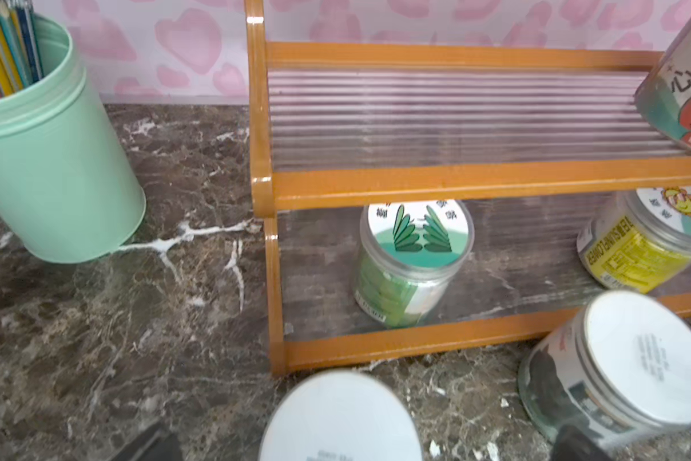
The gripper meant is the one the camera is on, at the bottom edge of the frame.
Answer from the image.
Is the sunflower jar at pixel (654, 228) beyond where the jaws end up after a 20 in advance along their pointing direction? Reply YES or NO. NO
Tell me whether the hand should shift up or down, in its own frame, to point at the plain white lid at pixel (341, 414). Down
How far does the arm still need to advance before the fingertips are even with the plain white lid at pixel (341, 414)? 7.8 cm
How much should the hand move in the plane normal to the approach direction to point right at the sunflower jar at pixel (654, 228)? Right 24.0 cm, down 5.5 cm
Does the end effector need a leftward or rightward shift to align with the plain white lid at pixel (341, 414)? Left
